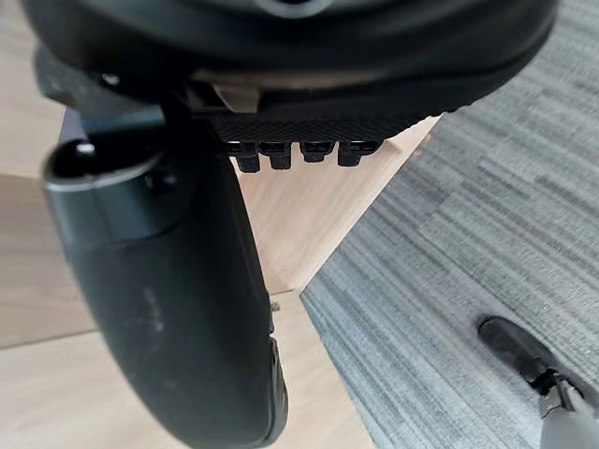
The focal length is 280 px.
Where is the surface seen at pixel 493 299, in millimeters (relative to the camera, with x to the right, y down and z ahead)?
(338, 130, 506)

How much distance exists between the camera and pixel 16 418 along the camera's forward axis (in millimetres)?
282

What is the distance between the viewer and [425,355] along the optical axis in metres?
0.563

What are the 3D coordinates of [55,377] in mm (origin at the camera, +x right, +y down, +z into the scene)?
(-294, 177, 326)

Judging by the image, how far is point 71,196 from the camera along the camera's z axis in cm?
4.4

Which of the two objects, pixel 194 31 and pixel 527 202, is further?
pixel 527 202

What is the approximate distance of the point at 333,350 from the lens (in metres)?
0.683

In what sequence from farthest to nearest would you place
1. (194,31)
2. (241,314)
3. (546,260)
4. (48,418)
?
(546,260) > (48,418) > (241,314) > (194,31)

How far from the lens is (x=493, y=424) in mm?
491

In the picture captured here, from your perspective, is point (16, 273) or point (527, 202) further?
point (527, 202)

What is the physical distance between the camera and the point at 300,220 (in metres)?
0.687

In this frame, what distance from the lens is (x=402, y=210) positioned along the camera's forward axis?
1.982 ft

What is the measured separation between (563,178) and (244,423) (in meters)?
0.599

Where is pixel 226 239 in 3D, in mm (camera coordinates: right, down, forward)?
(-17, 3, 60)

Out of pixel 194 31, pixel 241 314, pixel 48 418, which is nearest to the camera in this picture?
pixel 194 31

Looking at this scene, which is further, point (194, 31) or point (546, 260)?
point (546, 260)

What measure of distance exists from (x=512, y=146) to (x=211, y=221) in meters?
0.606

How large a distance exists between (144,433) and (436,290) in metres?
0.523

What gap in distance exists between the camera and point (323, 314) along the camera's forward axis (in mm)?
705

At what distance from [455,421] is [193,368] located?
0.648 m

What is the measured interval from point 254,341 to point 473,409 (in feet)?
2.040

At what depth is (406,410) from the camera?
57.6 centimetres

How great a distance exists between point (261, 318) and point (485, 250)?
0.558 meters
